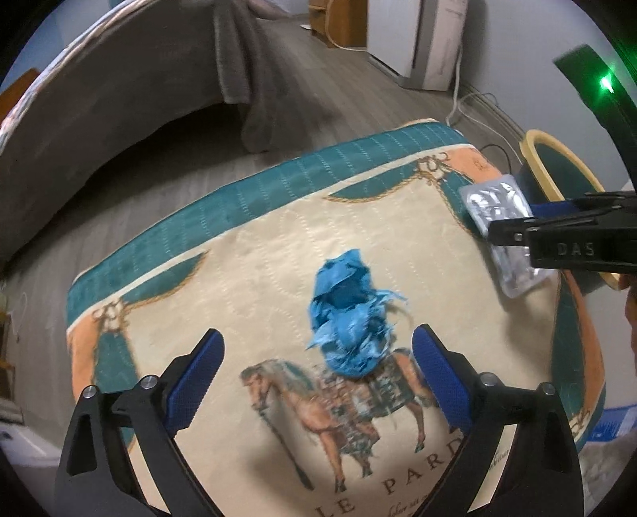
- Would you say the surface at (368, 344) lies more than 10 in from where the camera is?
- No
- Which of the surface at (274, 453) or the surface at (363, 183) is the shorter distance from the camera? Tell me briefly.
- That would be the surface at (274, 453).
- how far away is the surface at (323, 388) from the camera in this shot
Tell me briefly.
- The camera is 5.6 in from the surface at (323, 388).
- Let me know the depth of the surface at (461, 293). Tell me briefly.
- About 6.3 in.
